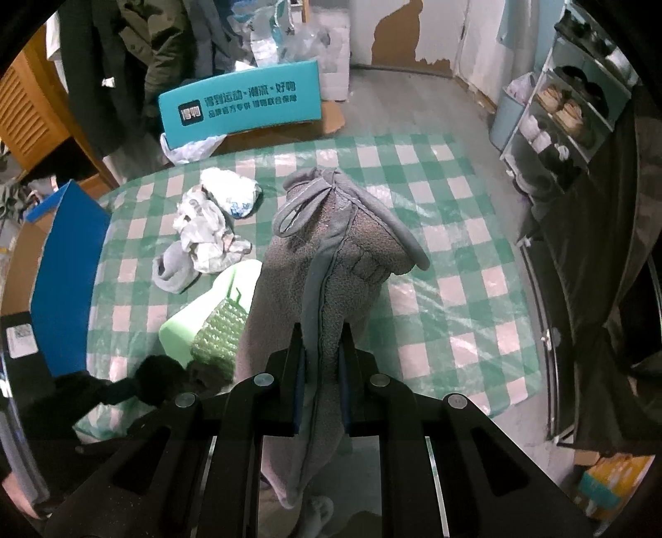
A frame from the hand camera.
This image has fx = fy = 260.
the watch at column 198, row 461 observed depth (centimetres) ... no watch visible
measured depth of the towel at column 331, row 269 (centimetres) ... 10.6
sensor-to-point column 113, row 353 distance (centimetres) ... 23.5
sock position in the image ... column 172, row 271
